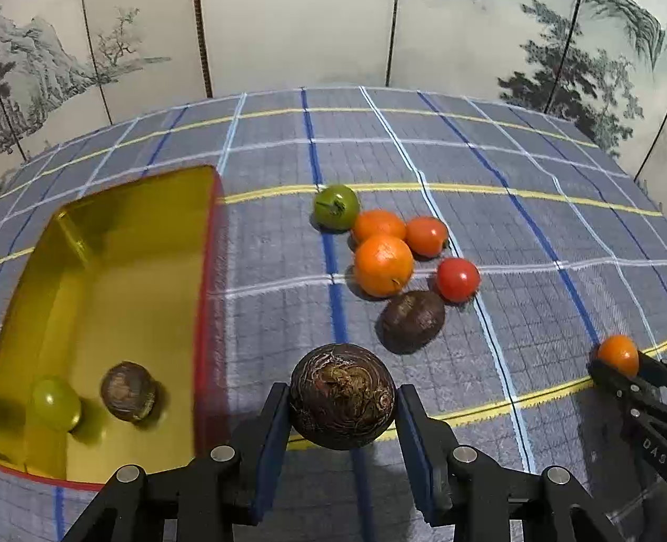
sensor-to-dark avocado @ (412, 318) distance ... 0.180 m
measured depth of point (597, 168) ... 0.419 m
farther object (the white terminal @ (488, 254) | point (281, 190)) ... Not found
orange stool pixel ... Can't see any orange stool
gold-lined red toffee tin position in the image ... (130, 246)
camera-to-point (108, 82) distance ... 0.759 m
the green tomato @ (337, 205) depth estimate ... 0.240 m
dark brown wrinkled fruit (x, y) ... (342, 395)
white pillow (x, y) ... No white pillow visible
